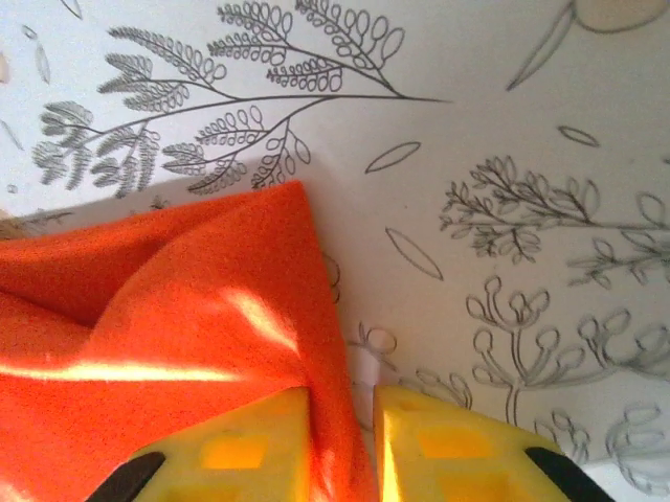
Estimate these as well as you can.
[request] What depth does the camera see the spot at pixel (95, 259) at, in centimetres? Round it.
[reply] 11 centimetres
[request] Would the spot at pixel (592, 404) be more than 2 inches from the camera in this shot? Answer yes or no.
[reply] yes
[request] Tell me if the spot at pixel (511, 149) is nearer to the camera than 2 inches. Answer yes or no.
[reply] no
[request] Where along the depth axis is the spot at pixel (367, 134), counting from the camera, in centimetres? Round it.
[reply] 7 centimetres
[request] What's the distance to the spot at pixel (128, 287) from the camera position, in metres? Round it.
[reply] 0.10 metres
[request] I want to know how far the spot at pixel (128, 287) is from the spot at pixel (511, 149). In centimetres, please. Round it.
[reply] 9 centimetres
